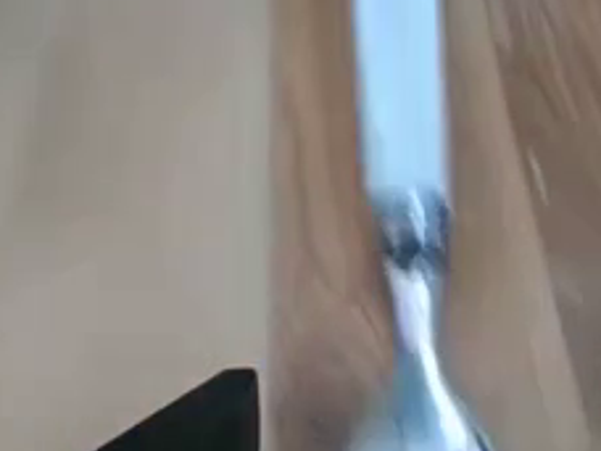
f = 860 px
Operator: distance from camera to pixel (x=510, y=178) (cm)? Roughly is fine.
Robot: 14 centimeters
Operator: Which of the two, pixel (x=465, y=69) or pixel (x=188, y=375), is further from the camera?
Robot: pixel (x=465, y=69)
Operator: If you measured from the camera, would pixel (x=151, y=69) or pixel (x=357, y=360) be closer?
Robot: pixel (x=357, y=360)
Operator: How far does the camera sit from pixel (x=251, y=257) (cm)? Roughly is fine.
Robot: 14 centimeters
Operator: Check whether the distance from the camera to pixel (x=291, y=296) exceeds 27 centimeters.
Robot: no
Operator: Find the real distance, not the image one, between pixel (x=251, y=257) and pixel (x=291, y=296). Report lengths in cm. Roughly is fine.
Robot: 1 centimeter
